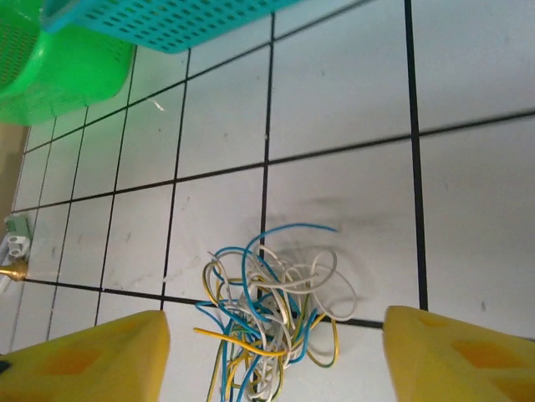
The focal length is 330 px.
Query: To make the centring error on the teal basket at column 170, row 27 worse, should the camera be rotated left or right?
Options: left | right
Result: right
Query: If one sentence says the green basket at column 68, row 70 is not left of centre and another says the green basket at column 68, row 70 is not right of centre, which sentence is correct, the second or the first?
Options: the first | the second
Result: the second
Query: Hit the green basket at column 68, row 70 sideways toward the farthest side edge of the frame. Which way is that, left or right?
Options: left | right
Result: right
